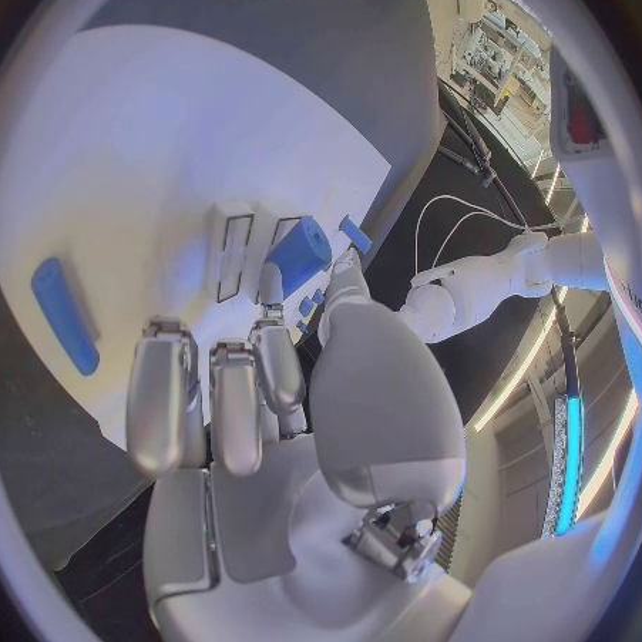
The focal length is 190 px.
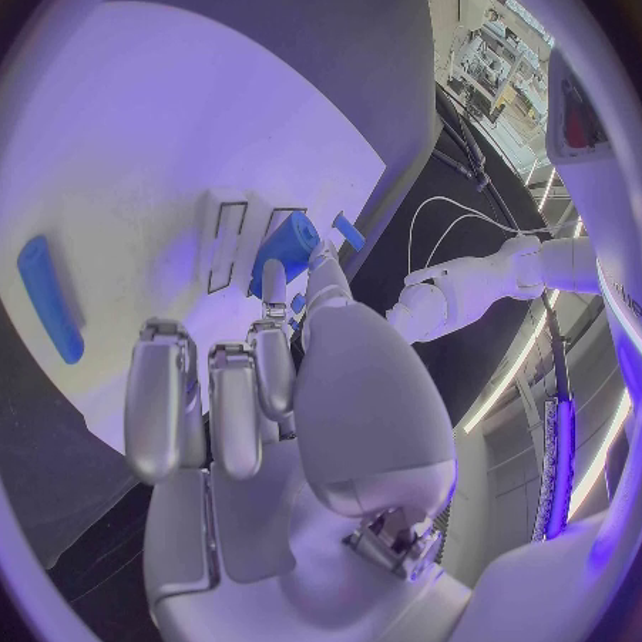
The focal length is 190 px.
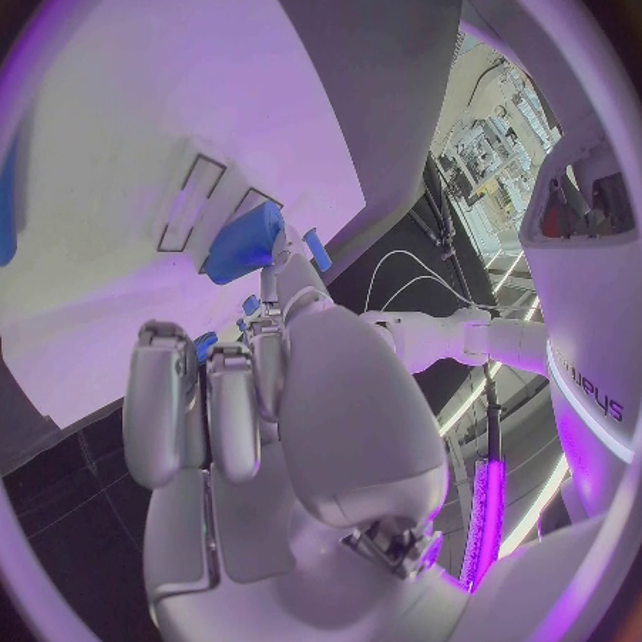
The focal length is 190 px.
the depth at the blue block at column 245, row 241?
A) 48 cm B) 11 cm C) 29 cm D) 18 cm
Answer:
B
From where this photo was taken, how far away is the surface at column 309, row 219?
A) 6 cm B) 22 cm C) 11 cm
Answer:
B
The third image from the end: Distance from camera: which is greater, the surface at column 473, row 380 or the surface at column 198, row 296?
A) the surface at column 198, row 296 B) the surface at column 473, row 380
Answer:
B
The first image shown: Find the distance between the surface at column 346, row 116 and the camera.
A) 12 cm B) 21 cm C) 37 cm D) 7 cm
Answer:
A
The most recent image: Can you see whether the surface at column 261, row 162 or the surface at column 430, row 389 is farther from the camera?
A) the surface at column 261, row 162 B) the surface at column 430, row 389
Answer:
B
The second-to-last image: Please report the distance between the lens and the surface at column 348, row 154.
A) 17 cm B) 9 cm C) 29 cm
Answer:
A
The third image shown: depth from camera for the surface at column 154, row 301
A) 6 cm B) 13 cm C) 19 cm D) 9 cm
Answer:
B
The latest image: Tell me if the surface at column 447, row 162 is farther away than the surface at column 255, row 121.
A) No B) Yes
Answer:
B
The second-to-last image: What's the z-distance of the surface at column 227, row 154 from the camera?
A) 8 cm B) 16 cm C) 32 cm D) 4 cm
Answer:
A
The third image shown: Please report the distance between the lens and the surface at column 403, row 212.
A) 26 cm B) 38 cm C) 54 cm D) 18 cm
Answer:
C
